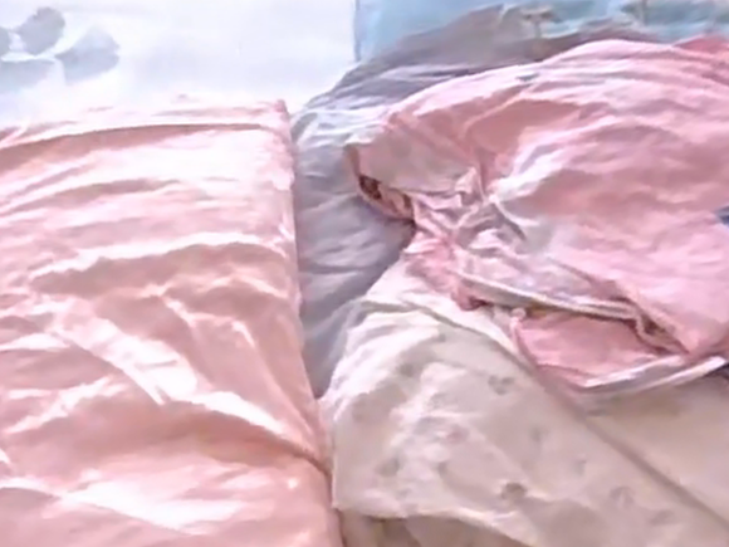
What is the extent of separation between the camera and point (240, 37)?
3.633 feet

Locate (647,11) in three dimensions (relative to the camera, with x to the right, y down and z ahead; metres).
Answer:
(0.287, -0.264, 1.026)

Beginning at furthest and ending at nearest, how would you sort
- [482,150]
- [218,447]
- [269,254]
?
[482,150] → [269,254] → [218,447]

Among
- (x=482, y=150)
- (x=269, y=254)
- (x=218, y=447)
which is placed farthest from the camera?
(x=482, y=150)

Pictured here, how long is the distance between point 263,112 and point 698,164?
0.35 meters

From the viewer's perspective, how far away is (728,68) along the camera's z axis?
0.88 m

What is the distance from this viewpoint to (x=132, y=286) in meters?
0.69

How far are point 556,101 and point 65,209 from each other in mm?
378

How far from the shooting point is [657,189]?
698mm

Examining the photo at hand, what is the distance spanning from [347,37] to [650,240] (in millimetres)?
537

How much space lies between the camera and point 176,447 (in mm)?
610

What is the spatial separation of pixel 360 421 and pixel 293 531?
7.9cm

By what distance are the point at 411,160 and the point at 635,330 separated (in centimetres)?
24.8

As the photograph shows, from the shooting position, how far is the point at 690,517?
1.763 ft

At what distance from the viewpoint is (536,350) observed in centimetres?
59.9

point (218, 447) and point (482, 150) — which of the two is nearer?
point (218, 447)

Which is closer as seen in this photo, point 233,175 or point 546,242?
point 546,242

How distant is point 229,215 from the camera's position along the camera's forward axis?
2.379 ft

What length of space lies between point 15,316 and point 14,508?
145 millimetres

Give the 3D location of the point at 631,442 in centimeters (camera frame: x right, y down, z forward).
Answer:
(15.2, 9.6, 56.2)

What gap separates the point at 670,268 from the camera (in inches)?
24.96

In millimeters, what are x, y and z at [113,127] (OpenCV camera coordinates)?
(-207, -119, 808)
